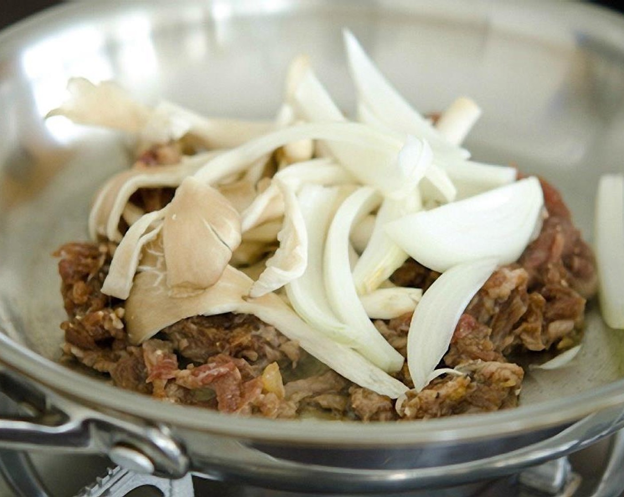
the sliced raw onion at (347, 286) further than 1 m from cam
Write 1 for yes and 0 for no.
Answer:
0
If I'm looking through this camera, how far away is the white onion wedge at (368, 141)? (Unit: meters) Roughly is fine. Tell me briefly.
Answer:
0.50 m from the camera.
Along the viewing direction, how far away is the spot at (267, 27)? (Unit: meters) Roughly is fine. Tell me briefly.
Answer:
Close to 0.63 m.
